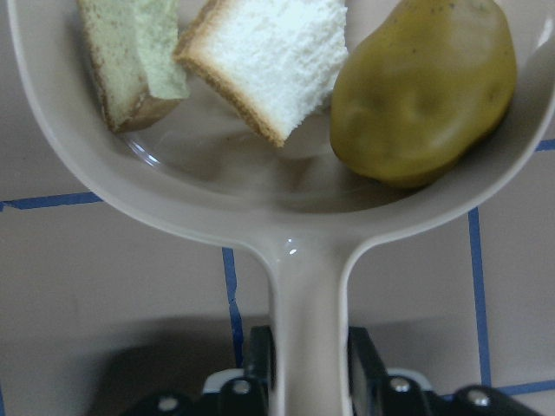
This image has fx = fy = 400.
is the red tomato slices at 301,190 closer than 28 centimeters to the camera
Red tomato slices not found
